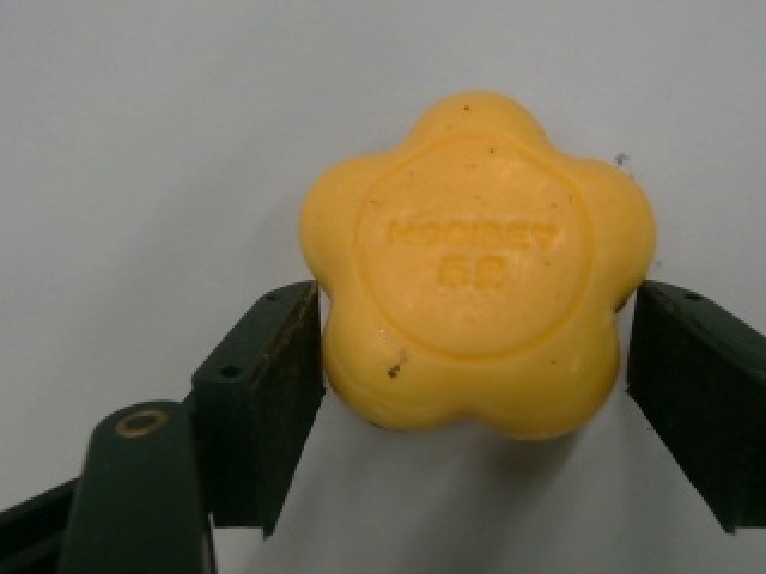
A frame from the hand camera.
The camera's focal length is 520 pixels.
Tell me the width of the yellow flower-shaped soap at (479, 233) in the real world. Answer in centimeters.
5.9 centimeters

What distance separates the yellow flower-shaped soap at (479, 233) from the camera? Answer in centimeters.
8.6 centimeters

